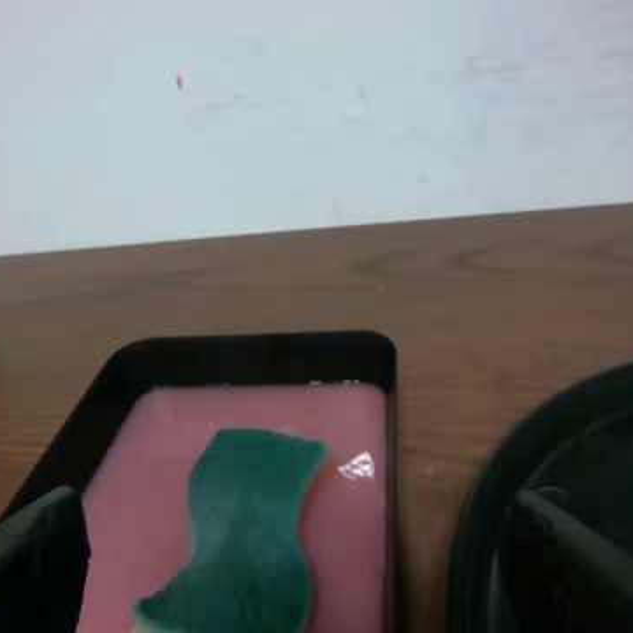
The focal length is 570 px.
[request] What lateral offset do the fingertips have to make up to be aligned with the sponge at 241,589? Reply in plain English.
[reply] For the fingers to line up with the sponge at 241,589, the hand should shift 21 mm left.
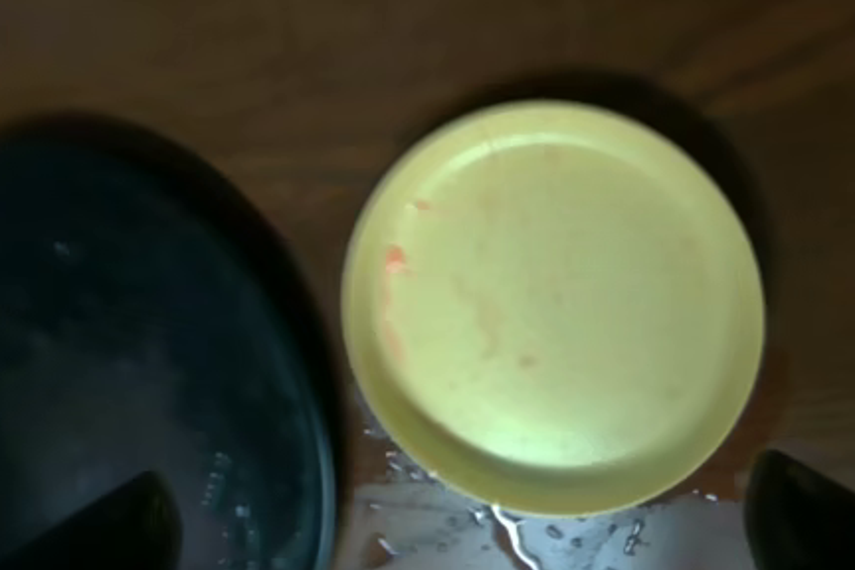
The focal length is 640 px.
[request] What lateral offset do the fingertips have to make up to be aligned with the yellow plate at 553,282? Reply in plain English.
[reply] For the fingers to line up with the yellow plate at 553,282, the hand should shift 51 mm right.
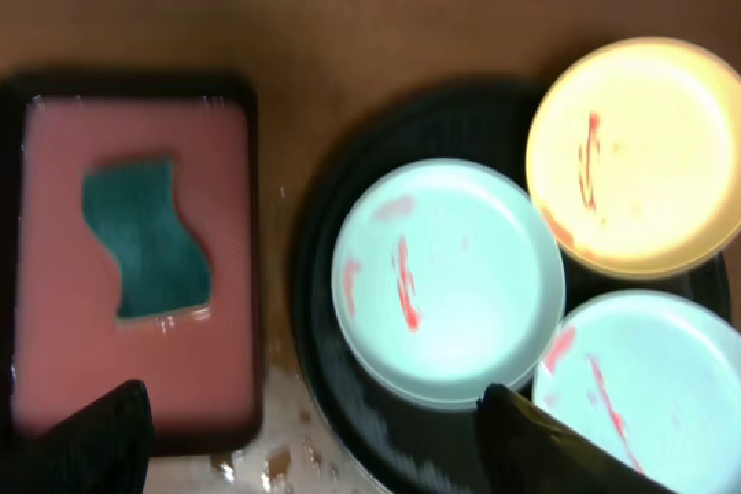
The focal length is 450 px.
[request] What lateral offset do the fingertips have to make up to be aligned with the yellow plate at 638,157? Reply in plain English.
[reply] For the fingers to line up with the yellow plate at 638,157, the hand should shift 268 mm right.
